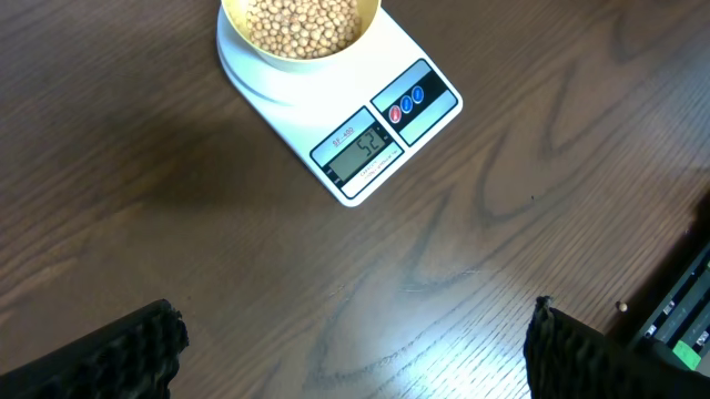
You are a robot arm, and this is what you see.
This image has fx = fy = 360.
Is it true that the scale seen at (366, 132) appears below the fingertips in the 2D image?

No.

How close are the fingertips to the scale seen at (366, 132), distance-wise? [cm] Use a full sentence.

Distance from the claw tips to the scale seen at (366, 132) is estimated at 24.5 cm.

